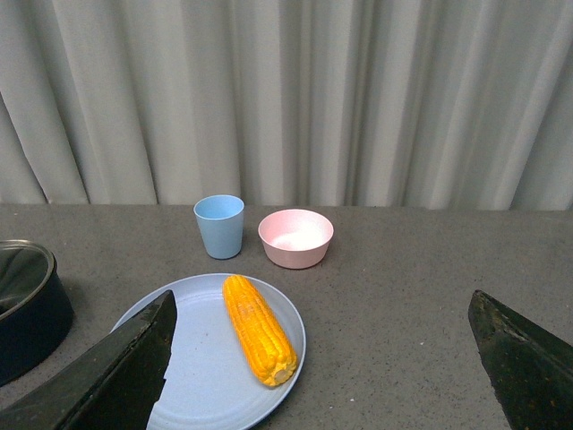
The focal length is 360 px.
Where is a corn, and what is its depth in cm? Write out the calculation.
Position in the image: (258, 330)
Endpoints: (238, 338), (277, 320)
Size in the image = √((277 − 238)² + (338 − 320)²) = 43 px
Physical size ≈ 4.8 cm
Distance = focal length × physical size ÷ size in the image = 360 × 4.8 ÷ 43 = 40.2 cm
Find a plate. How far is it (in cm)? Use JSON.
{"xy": [193, 359], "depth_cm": 40.6}
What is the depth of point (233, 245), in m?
0.566
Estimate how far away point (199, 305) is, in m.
0.479
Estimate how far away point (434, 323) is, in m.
0.455
